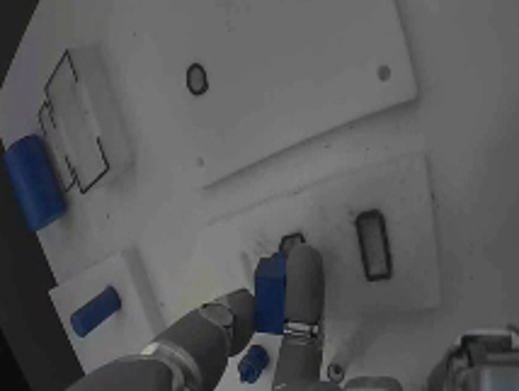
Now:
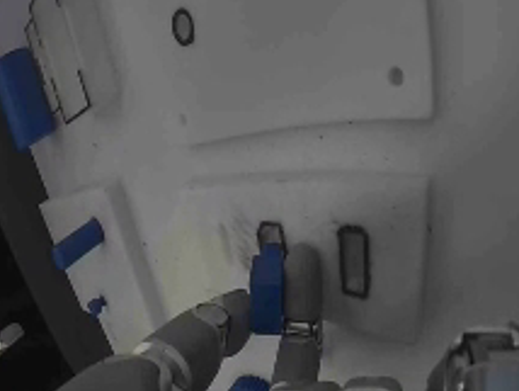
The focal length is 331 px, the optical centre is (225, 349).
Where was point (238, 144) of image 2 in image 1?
[253, 175]
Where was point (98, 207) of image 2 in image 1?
[113, 274]
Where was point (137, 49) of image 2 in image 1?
[149, 113]
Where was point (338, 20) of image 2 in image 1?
[330, 41]
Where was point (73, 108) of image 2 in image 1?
[90, 176]
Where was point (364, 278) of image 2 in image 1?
[386, 257]
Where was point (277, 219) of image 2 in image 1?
[298, 230]
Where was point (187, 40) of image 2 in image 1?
[201, 89]
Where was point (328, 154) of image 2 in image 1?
[335, 160]
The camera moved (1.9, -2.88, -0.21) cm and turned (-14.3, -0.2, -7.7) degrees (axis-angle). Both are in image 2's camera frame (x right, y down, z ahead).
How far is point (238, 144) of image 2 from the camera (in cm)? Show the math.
Same point in image 1: (253, 175)
Lens distortion: too large to triangulate
Depth ≈ 13.1 cm
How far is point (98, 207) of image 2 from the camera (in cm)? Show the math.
Same point in image 1: (113, 274)
Lens distortion: too large to triangulate
Depth ≈ 21.1 cm
